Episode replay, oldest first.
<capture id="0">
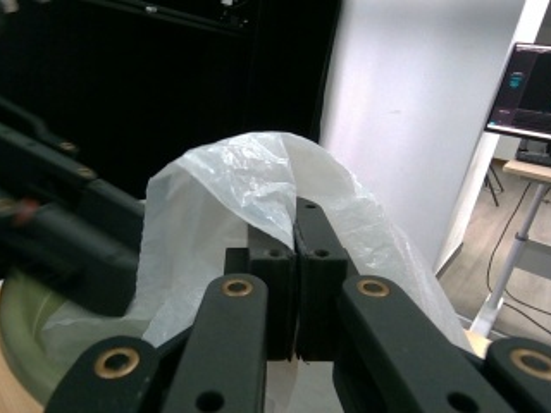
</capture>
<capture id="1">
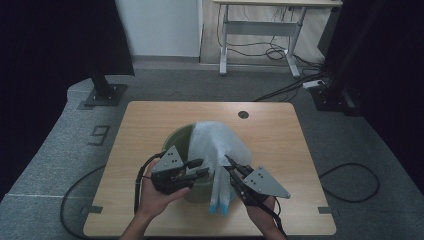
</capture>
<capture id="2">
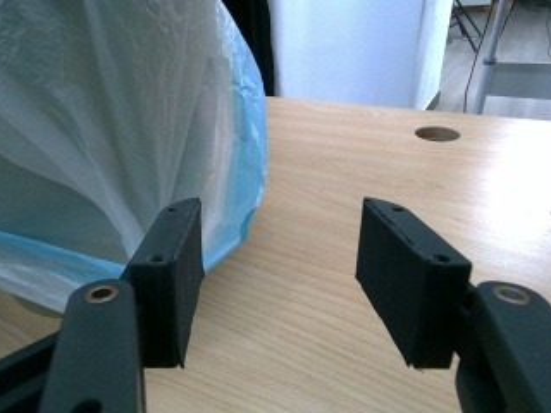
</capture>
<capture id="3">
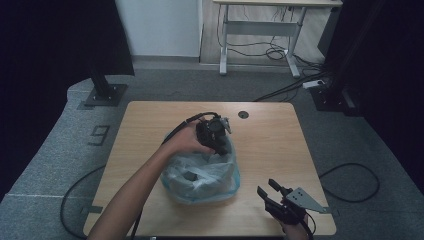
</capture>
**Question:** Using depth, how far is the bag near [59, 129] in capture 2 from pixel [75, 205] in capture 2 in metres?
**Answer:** 0.04 m

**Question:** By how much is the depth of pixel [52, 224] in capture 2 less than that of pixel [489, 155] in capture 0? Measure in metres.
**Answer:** 1.90 m

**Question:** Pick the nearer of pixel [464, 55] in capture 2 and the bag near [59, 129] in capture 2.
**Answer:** The bag near [59, 129] in capture 2

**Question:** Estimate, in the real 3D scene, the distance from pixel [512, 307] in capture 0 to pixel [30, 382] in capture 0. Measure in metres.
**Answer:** 2.21 m

